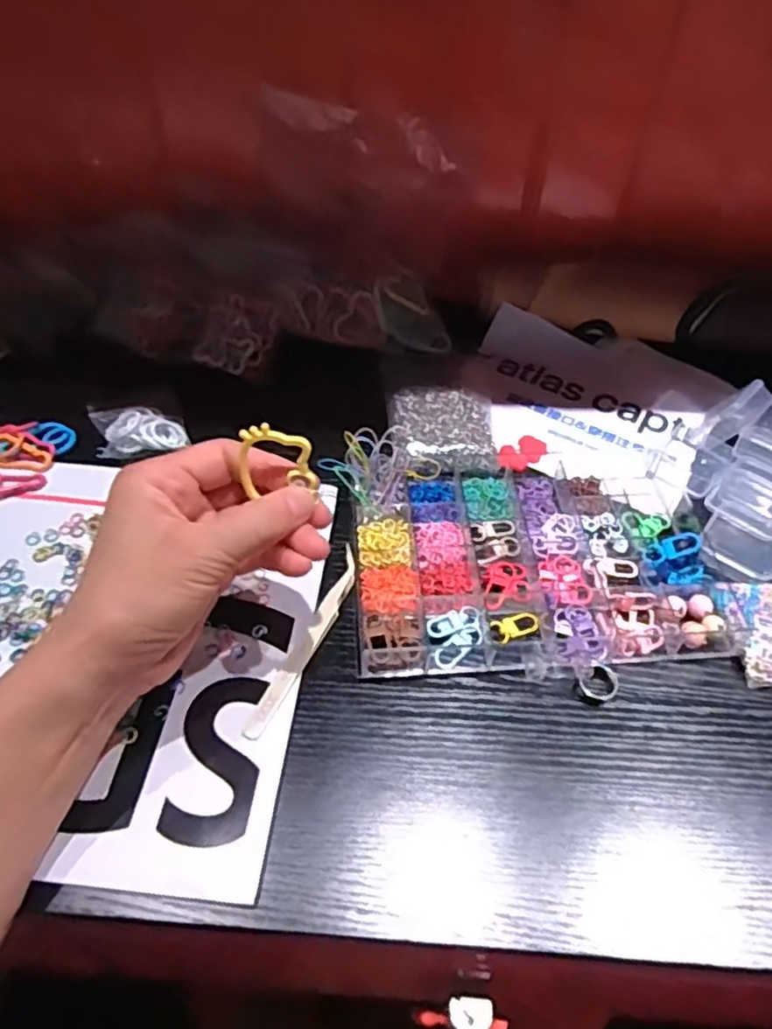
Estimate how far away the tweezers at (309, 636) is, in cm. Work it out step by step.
Edge pixels: (354, 561), (252, 740)
Actual size parallel to the image plane: about 11.1 cm
Apparent size = sqrt((354 - 252)^2 + (740 - 561)^2) = 206 px
Focal length: about 680 px
Distance = focal length * actual size / apparent size = 680 * 11.1 / 206 = 36.6 cm
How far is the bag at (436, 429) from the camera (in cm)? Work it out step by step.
Edge pixels: (388, 429), (490, 429)
Actual size parallel to the image plane: about 7.1 cm
Apparent size = 490 - 388 = 102 px
Distance = focal length * actual size / apparent size = 680 * 7.1 / 102 = 47.3 cm
